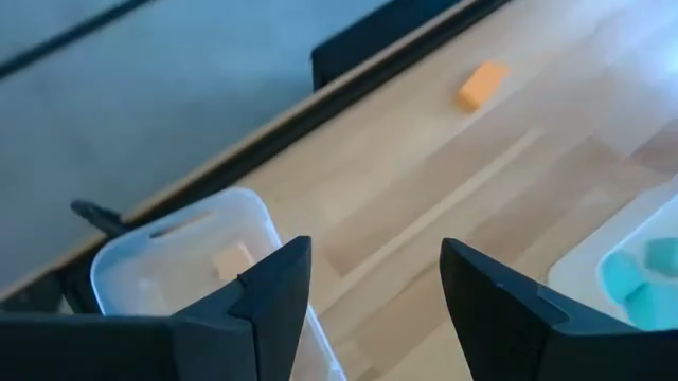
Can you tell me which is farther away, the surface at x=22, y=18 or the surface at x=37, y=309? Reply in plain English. The surface at x=22, y=18 is the more distant one.
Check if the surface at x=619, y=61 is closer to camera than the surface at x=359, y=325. nope
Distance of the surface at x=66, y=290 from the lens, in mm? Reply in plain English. It's about 318 mm away.
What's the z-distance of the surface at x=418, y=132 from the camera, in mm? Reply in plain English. Its depth is about 402 mm.
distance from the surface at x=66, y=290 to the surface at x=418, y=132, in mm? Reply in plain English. Best guess: 394 mm.
